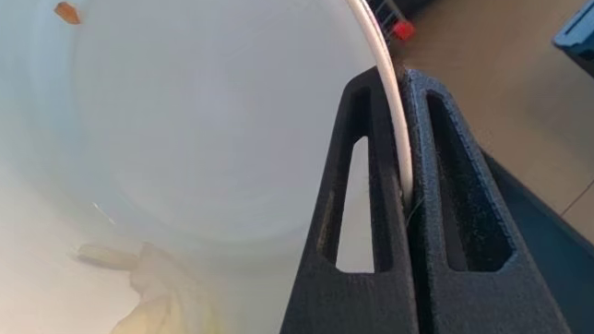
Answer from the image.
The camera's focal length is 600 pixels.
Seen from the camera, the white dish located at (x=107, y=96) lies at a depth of 0.168 meters.
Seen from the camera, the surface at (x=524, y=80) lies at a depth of 0.965 meters.
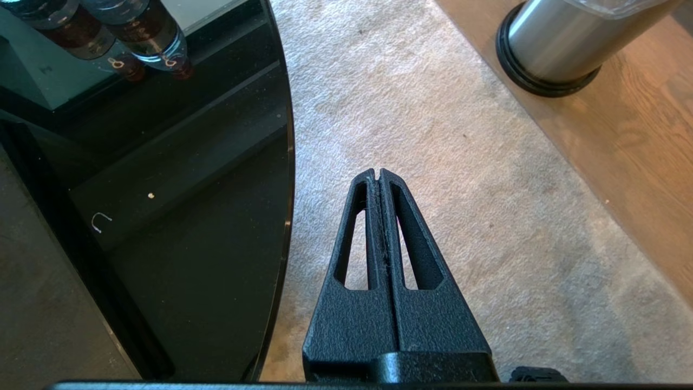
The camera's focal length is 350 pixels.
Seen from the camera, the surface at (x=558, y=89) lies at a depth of 0.742 meters.
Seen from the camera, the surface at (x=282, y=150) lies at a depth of 0.260 meters.
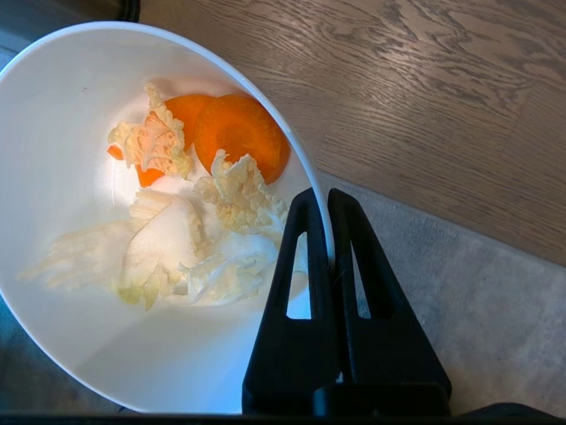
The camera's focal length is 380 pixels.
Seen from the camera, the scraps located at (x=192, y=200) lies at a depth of 0.148 meters.
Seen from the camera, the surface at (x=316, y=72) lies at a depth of 0.680 meters.
